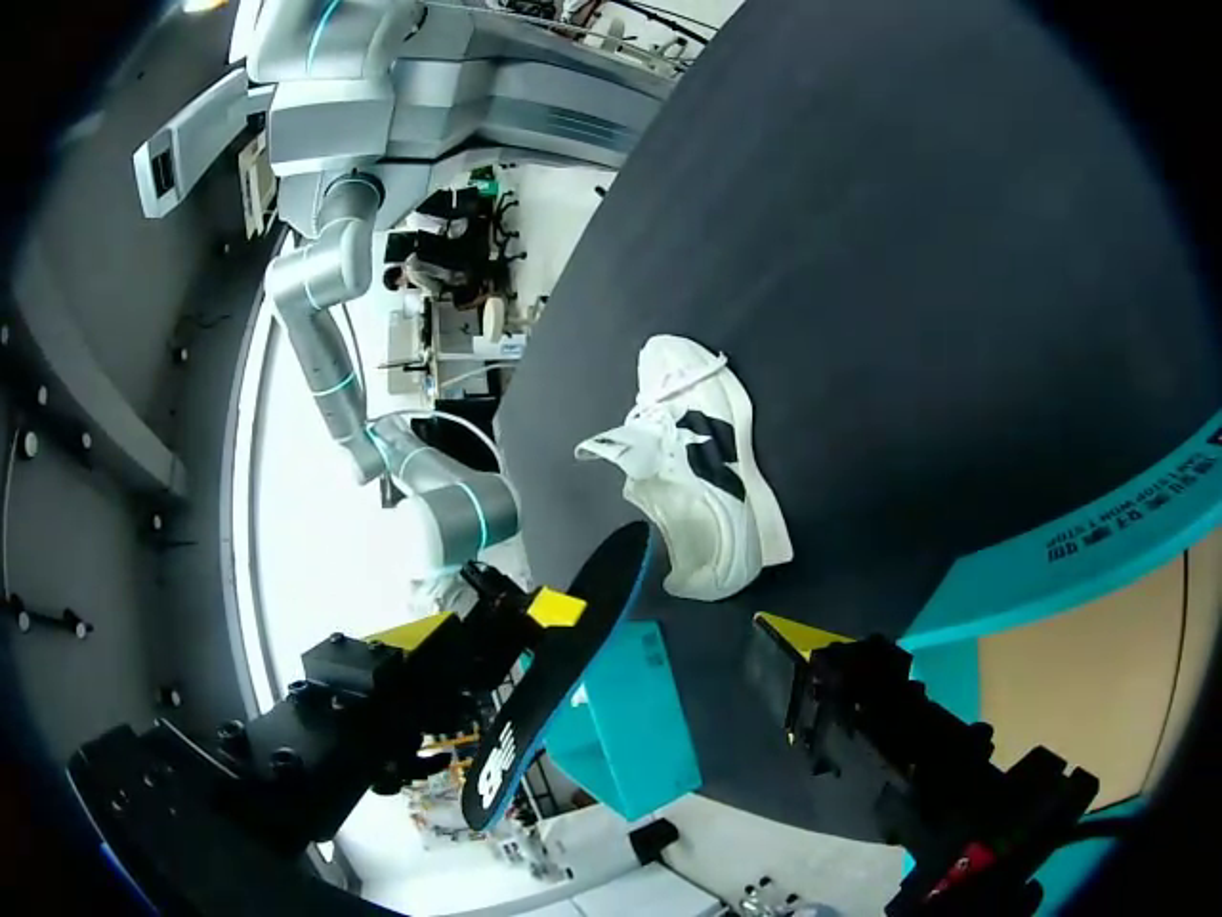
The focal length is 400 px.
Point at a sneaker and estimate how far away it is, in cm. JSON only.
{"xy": [697, 480], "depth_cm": 34.4}
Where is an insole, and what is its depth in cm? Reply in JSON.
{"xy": [512, 734], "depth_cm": 20.6}
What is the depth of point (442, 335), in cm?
316.4
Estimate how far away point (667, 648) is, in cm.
54.7
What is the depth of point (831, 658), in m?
0.062
